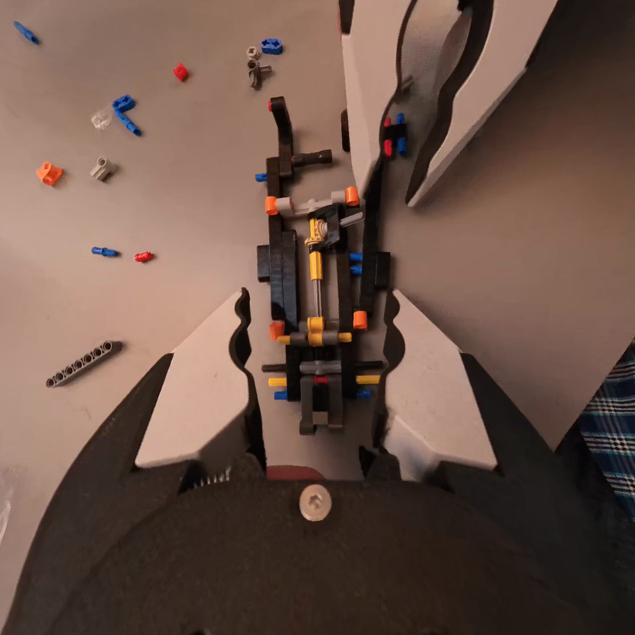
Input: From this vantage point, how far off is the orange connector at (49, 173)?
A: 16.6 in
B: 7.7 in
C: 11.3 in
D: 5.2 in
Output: B
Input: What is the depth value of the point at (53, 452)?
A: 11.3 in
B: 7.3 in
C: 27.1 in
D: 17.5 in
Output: B
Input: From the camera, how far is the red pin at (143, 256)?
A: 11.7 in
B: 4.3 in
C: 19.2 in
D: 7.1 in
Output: D
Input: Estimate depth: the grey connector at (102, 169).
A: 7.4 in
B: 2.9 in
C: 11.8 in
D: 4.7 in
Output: A
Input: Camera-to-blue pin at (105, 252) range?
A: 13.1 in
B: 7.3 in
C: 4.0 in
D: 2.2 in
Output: B
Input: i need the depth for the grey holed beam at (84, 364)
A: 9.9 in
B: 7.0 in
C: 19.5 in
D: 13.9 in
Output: B
